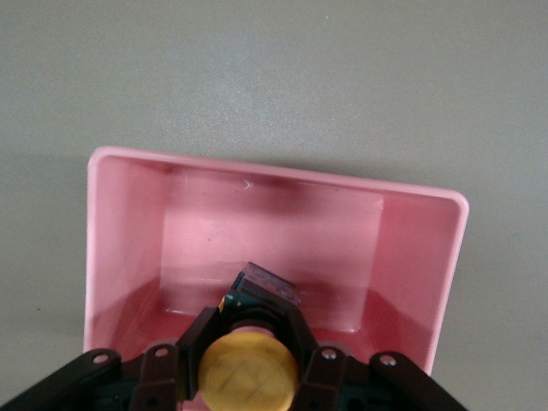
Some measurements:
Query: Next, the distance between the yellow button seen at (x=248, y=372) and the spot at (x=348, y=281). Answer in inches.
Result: about 3.9 inches
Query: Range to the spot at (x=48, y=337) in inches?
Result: about 8.2 inches
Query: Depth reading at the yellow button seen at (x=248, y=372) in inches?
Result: about 4.9 inches
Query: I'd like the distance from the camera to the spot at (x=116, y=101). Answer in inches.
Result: about 7.3 inches
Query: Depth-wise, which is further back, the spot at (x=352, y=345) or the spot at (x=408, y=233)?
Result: the spot at (x=352, y=345)
